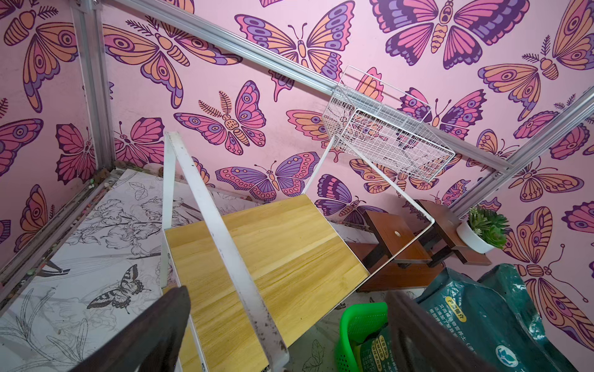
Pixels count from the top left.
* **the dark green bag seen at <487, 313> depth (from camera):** 10.4 inches
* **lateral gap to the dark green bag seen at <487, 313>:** right: 10.1 inches
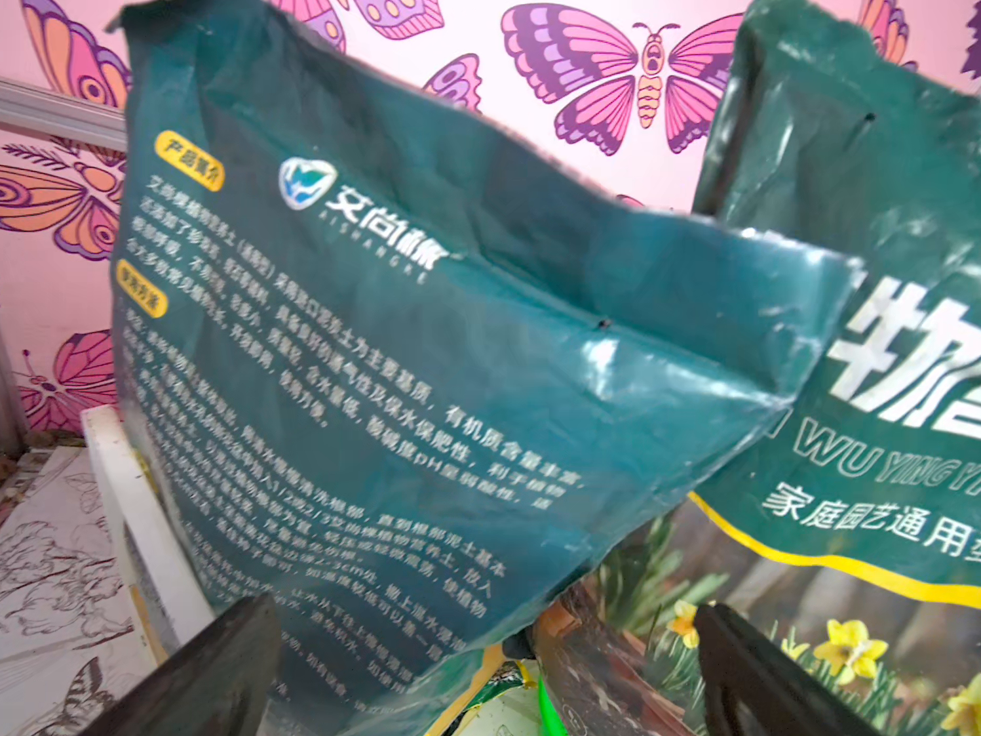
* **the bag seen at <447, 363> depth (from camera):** 4.1 inches
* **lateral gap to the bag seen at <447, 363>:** left: 0.4 inches
